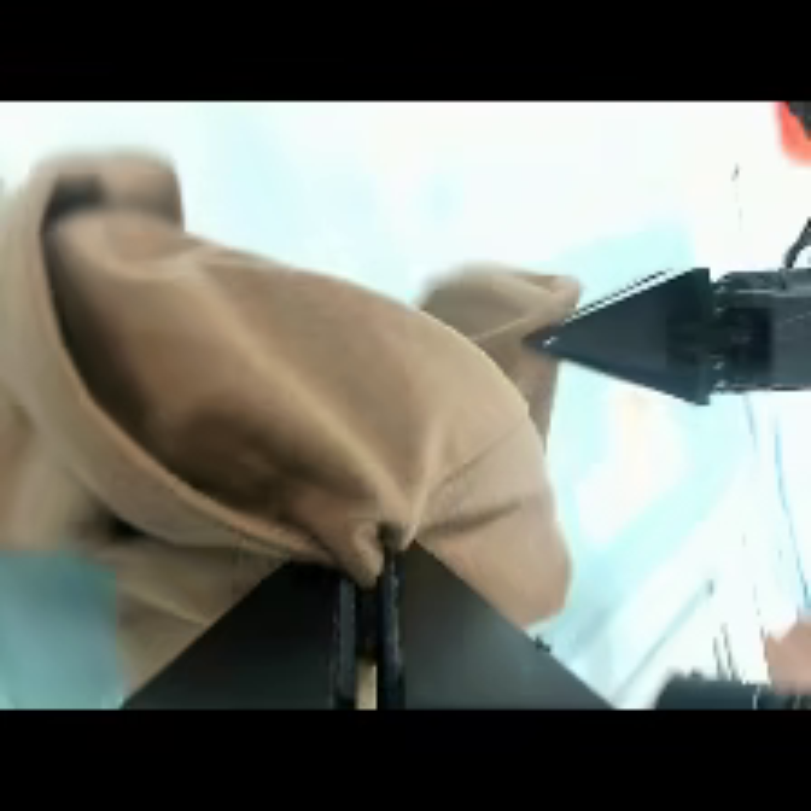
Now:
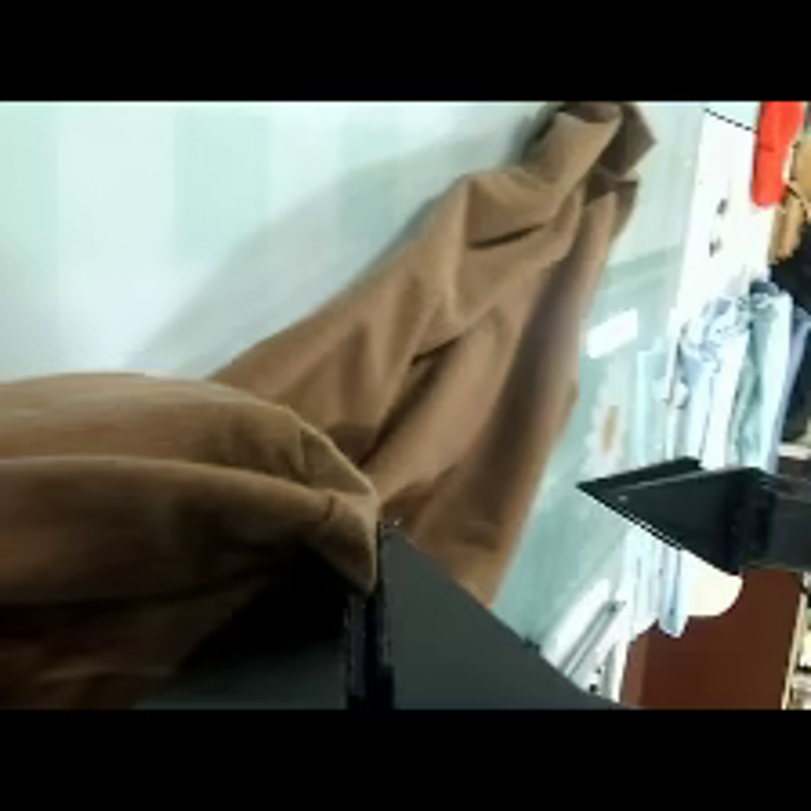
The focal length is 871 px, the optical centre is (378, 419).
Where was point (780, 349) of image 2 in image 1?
out of view
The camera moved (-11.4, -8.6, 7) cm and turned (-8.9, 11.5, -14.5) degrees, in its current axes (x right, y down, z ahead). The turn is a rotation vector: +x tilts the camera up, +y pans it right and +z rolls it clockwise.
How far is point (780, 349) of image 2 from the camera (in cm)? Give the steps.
In image 1: out of view, so can't triangulate
Depth by eye ≈ 112.9 cm
